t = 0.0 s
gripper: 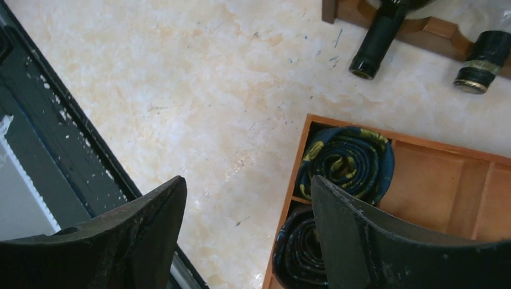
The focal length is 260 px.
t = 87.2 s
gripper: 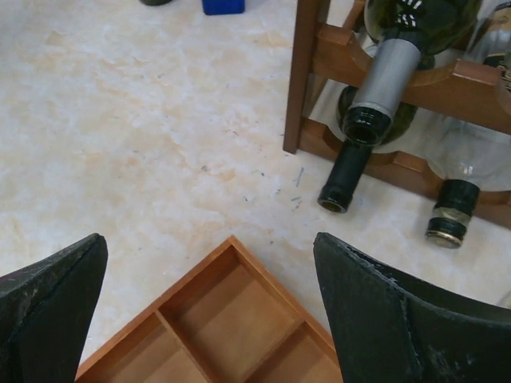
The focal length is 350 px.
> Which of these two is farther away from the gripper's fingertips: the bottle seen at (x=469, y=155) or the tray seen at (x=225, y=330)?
The bottle.
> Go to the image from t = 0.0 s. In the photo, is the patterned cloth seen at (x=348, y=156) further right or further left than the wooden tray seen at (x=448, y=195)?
Left.
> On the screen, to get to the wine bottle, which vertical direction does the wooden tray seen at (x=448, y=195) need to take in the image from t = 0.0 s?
Up.
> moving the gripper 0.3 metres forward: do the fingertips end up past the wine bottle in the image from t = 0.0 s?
Yes.
